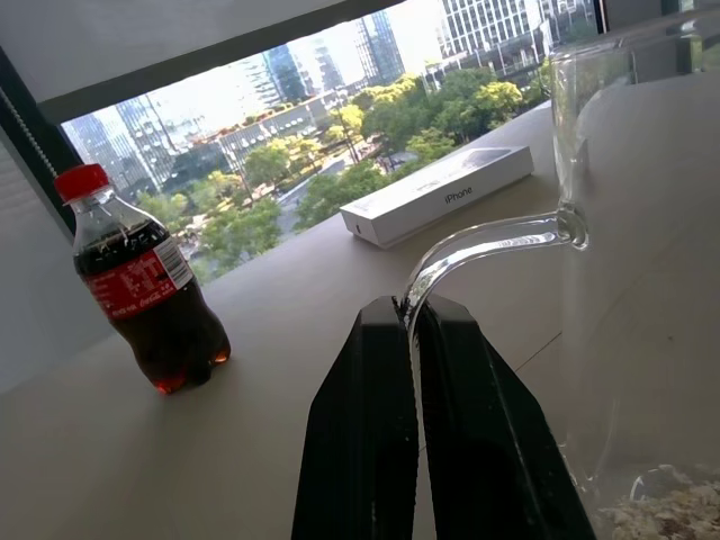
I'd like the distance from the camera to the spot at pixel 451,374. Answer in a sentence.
Relative to the camera, the spot at pixel 451,374 sits at a depth of 2.7 in.
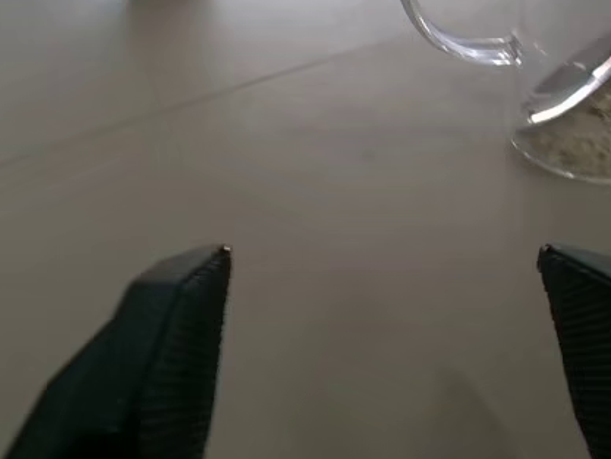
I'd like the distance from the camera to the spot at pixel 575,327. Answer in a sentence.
Relative to the camera, the spot at pixel 575,327 sits at a depth of 3.4 in.
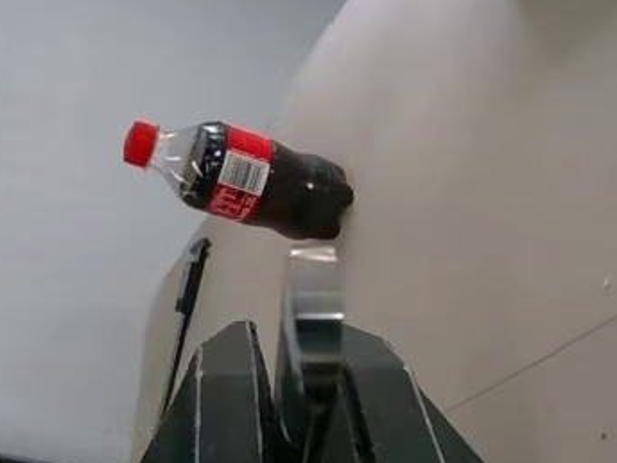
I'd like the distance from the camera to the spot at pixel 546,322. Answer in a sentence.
Relative to the camera, the spot at pixel 546,322 sits at a depth of 11.7 in.
